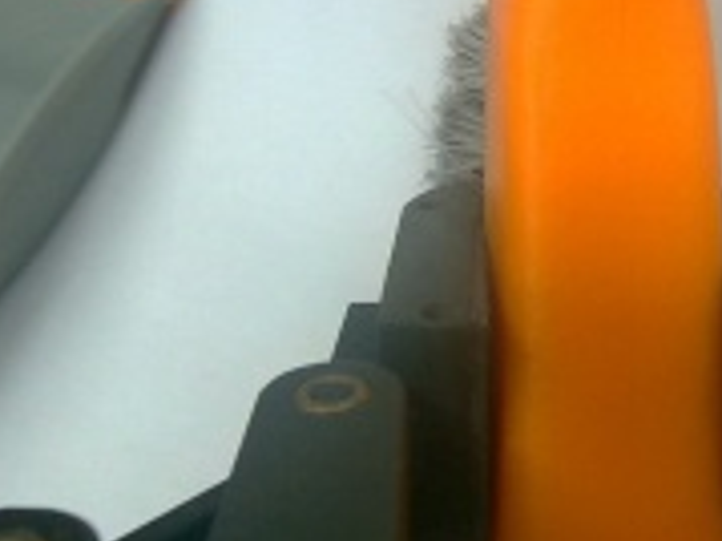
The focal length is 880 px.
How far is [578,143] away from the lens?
8.1cm

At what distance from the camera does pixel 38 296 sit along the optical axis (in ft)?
0.645

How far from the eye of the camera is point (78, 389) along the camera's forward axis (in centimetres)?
18.6

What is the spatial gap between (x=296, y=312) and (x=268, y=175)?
2.8 cm

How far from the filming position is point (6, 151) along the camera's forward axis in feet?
0.563

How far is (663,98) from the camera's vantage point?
8.0 centimetres

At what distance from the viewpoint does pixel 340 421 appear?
7.1cm

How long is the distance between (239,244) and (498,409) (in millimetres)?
98

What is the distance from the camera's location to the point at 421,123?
155 millimetres

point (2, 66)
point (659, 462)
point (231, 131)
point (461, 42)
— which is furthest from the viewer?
point (2, 66)

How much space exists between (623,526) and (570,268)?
24 mm

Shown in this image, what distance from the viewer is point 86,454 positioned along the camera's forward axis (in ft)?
0.598

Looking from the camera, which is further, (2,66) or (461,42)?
(2,66)

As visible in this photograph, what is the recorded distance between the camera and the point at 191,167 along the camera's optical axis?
181 mm

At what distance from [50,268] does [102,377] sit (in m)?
0.029

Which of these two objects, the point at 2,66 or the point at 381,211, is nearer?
the point at 381,211

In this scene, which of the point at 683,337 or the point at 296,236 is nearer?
the point at 683,337

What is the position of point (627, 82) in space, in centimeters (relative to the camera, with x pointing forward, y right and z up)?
(8.0, 2.5, 1.8)

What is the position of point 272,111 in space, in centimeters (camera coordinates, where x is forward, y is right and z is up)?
(17.3, -1.6, 3.1)

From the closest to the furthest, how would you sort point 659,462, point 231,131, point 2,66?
point 659,462
point 231,131
point 2,66

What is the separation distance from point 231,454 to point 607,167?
0.343 ft

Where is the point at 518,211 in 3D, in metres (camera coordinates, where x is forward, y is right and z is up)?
(0.083, 0.015, 0.006)

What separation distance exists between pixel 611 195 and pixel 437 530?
3.5 cm
